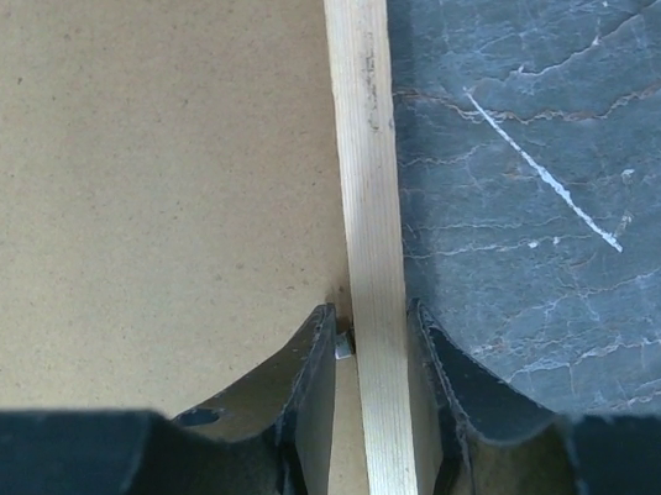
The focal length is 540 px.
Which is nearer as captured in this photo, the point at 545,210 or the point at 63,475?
the point at 63,475

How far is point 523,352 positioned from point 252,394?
0.111 m

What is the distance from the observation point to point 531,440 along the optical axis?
36mm

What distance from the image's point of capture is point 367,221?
15.3 cm

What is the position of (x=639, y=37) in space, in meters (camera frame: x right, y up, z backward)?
(0.088, 0.060, -0.145)

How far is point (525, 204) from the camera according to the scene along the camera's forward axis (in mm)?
156

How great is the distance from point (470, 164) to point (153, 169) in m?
0.092

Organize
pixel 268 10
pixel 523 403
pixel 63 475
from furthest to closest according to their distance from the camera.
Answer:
pixel 268 10, pixel 523 403, pixel 63 475

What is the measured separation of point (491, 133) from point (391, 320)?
6.2cm

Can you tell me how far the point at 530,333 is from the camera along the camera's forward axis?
0.542 feet

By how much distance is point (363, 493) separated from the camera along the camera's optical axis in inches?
6.91

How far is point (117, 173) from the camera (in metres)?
0.160

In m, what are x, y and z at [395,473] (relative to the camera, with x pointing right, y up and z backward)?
(0.021, -0.073, -0.170)

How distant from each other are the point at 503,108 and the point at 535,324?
6.8 centimetres

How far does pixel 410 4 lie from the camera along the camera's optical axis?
0.146 meters

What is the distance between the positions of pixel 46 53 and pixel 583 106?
152mm

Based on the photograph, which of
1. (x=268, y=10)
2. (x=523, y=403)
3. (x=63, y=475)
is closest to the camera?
(x=63, y=475)

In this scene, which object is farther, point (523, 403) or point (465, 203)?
point (465, 203)

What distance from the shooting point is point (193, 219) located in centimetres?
16.2

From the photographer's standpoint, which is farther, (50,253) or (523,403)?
(50,253)

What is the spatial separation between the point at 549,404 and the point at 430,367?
0.319 feet

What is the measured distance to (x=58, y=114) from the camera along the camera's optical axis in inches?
6.20

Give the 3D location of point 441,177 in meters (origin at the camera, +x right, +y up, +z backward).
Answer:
(0.033, 0.021, -0.156)
